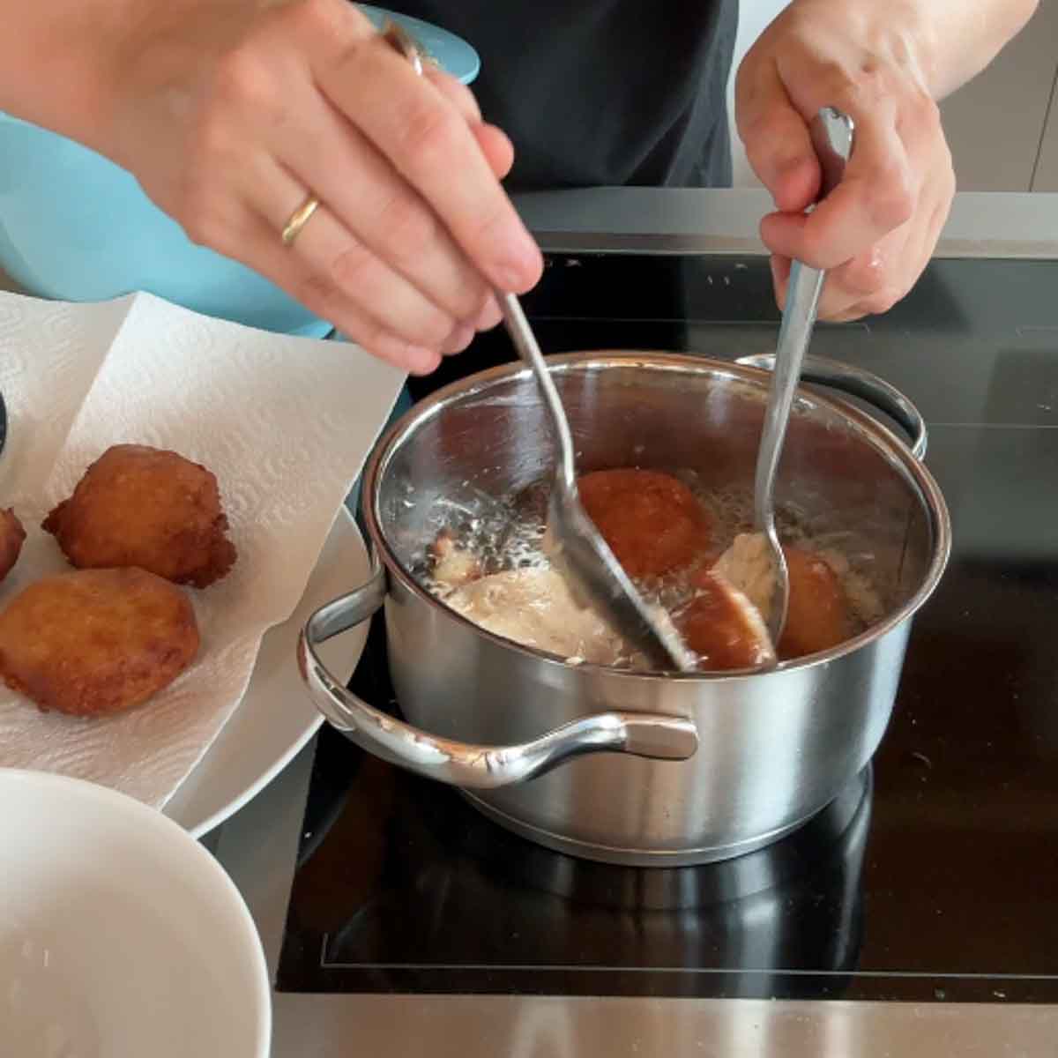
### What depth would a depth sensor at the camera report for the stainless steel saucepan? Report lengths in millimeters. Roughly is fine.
597 millimeters.

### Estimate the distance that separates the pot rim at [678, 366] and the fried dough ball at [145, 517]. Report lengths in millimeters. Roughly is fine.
198 millimeters.

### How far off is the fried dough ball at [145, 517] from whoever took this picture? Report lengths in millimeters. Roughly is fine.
745 millimeters.

